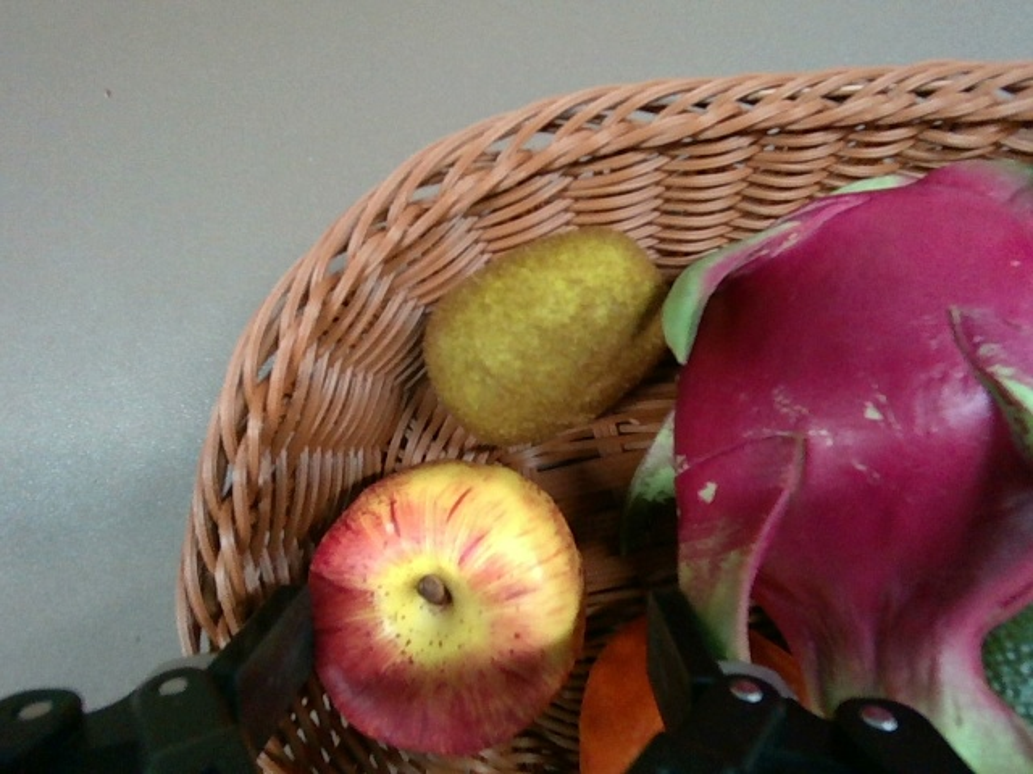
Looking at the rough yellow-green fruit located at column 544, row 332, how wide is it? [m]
0.064 m.
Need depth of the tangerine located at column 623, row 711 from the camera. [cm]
15.9 cm.
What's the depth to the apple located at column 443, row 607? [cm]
14.6 cm.
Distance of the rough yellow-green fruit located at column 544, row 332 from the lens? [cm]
14.9 cm.
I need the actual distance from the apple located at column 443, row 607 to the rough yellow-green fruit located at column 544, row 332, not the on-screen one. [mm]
69 mm.
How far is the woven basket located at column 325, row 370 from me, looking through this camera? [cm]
15.6 cm.
